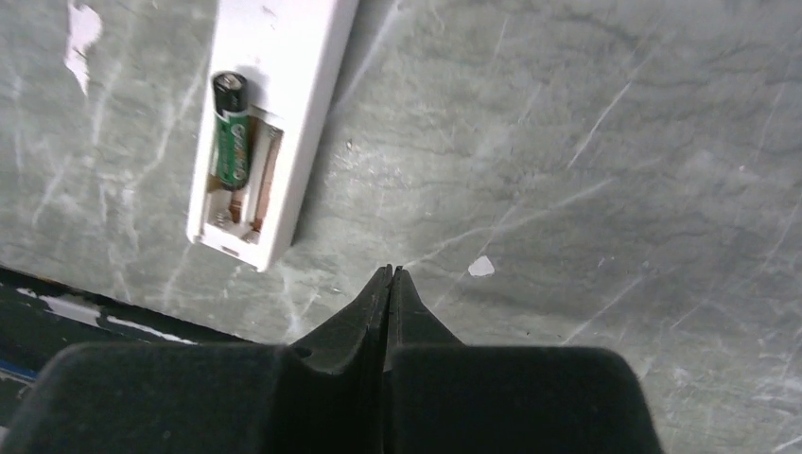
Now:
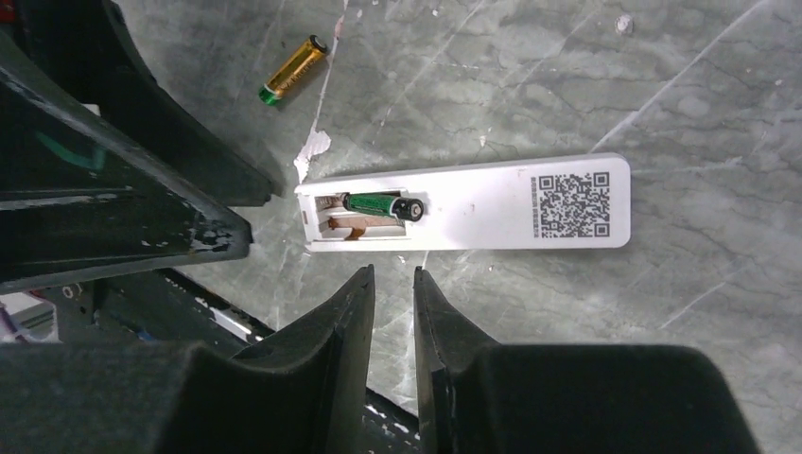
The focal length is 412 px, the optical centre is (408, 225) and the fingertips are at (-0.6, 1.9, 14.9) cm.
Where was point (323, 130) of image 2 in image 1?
[86, 5]
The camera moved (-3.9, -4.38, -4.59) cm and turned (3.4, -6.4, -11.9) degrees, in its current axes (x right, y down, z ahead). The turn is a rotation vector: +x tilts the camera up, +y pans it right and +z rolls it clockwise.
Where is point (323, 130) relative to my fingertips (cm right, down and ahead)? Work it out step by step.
Match in image 1: (86, 5)
Lens distortion: small
With the camera's turn undone = (86, 5) rotated by (-3.4, 6.4, 11.9) degrees = (206, -2)
Disparity in y = -2 - 130 = -132 px
Pixels from centre = -2 - 225 = -227 px
Depth = (focal length * move down - pixels from centre * move ahead) / disparity = (412 * (-4.38) - (-227) * (-4.59)) / (-132) = (-1804.56 - 1041.93) / (-132) = -2846.49 / (-132) = 21.6 cm
Right of the camera = (x - centre x) * depth / focal length = (323 - 408) * 21.6 / 412 = -4.5 cm
Down from the camera = (y - centre y) * depth / focal length = (130 - 225) * 21.6 / 412 = -5.0 cm
From the fingertips = (right, down, depth) - fingertips = (-4.5, -5.0, 21.6) - (-0.6, 1.9, 14.9) = (-3.9, -6.9, 6.7) cm
Would the fingertips close on that exact spot? no
